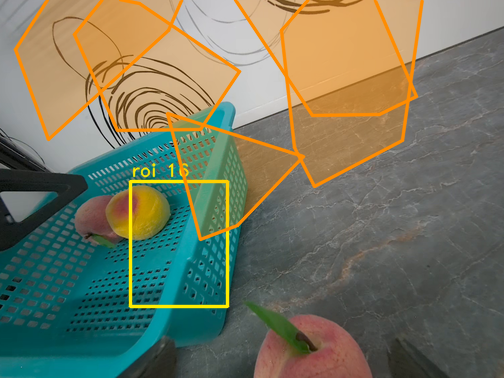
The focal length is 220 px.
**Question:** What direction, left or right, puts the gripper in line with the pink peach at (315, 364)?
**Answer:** Right

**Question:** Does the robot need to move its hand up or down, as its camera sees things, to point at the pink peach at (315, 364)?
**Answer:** Down

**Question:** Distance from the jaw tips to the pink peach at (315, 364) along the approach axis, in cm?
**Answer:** 0.9 centimetres

